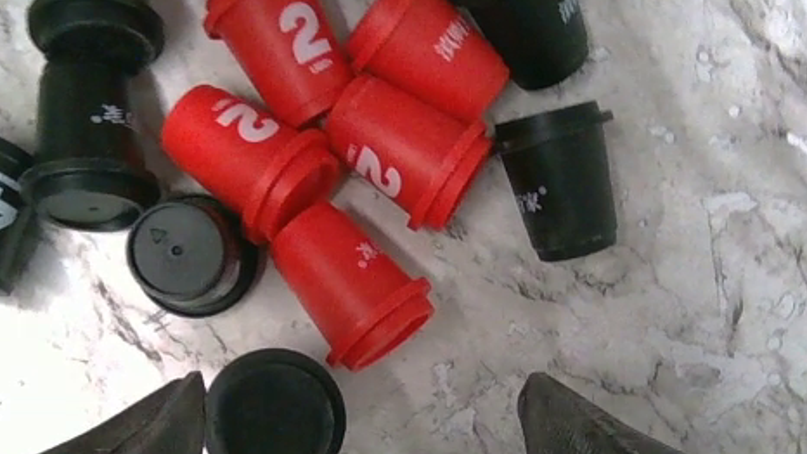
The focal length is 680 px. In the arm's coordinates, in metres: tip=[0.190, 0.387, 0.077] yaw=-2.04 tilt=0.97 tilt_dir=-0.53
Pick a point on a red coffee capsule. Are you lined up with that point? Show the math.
Red coffee capsule: pixel (264, 7)
Where the gripper would land if it went straight down: (344, 393)
Gap right in the picture ≈ -0.022 m
Gap up in the picture ≈ 0.103 m
Picture right, in the arm's axes = (cos(yaw), sin(yaw)) = (cos(-2.04), sin(-2.04)) = (-0.452, -0.892)
Picture up, in the arm's axes = (-sin(yaw), cos(yaw)) = (0.892, -0.452)
Move = gap right · picture right + gap up · picture up = -0.022 · (-0.452, -0.892) + 0.103 · (0.892, -0.452) = (0.102, -0.027) m
Target = tip + move = (0.190, 0.387) + (0.102, -0.027) = (0.292, 0.360) m
Length of the move = √(0.102² + (-0.027)²) = 0.106 m
Lined up (within 0.02 m)? 0.106 ≥ 0.02, so no
